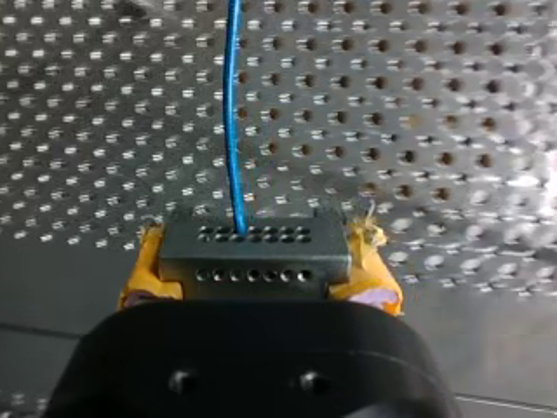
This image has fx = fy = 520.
Pixel x=214, y=147 lies at roughly 319 mm from the camera.
Straight-line distance, pixel x=161, y=154 to pixel x=249, y=208: 66 mm.
Pixel x=75, y=72 is at a depth of 325 mm.
Relative to the camera, pixel x=91, y=121 sits at a depth of 329 mm.
The z-distance from the camera to pixel x=430, y=72 is 292 mm.
The distance from the camera to pixel x=249, y=208 comes out to 322 mm.
From pixel x=91, y=121 to pixel x=75, y=72 it is 31 mm.
